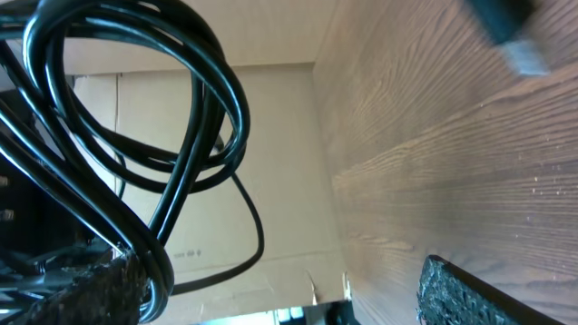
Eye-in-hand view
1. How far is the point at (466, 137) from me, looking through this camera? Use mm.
328
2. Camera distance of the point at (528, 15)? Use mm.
241
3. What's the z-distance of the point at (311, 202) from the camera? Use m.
0.938
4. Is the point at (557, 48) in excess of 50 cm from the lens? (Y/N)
N.
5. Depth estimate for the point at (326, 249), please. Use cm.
91.5
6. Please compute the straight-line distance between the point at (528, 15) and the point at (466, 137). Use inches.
5.0
